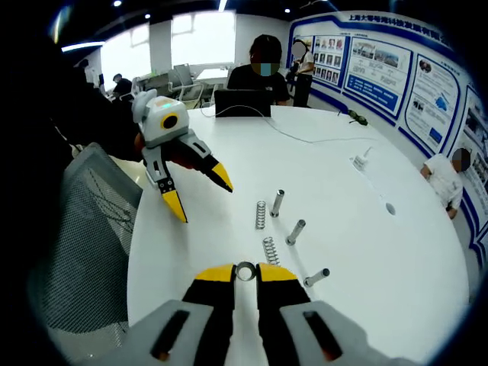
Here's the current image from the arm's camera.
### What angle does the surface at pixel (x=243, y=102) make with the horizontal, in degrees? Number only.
77

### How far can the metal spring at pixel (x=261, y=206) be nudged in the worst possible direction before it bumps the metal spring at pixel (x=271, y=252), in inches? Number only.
0.7

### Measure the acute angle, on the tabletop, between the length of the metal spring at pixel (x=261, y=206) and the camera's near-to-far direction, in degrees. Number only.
6

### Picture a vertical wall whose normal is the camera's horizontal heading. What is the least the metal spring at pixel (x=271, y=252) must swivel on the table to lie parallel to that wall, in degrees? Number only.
79

